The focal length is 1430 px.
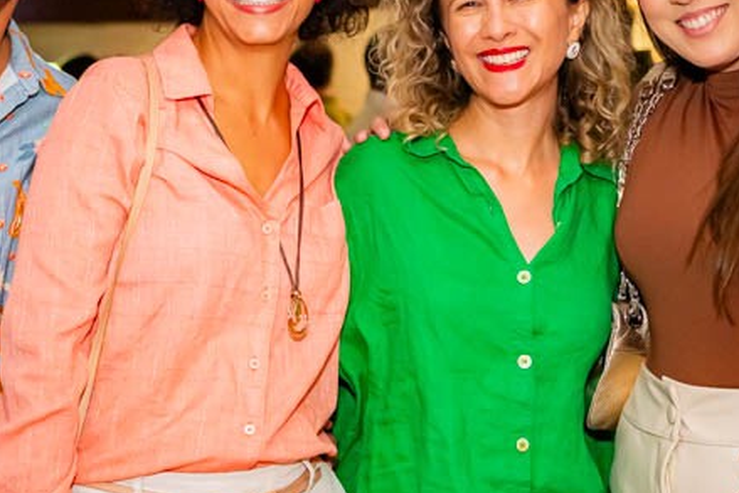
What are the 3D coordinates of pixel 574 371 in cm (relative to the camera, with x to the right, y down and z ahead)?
(33, 20, 233)

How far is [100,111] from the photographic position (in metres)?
2.10

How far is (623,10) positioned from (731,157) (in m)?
0.53

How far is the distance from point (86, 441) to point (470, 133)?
0.85 metres

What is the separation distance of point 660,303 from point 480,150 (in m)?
0.41

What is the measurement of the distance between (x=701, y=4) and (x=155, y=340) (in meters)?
0.97

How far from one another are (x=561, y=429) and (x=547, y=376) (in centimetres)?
9

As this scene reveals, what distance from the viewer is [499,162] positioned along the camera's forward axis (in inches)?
95.6

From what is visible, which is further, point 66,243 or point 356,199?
point 356,199

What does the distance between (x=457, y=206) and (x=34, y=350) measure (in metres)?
0.74

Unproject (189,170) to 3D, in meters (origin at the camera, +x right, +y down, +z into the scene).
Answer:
(-0.27, -0.11, 2.13)

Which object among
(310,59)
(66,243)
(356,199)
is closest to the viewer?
(66,243)

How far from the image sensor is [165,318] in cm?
209

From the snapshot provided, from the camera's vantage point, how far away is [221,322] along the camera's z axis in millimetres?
2120

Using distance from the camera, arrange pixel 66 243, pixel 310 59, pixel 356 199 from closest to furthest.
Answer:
pixel 66 243 < pixel 356 199 < pixel 310 59

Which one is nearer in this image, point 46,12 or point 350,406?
point 350,406

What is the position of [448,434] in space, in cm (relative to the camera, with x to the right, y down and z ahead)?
(12, 30, 227)

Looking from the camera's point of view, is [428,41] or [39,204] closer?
[39,204]

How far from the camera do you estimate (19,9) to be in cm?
679

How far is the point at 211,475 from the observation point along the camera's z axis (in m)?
2.07

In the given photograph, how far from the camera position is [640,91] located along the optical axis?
2.48 meters

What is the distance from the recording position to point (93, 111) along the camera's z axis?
210 cm

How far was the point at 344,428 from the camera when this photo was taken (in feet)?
7.90
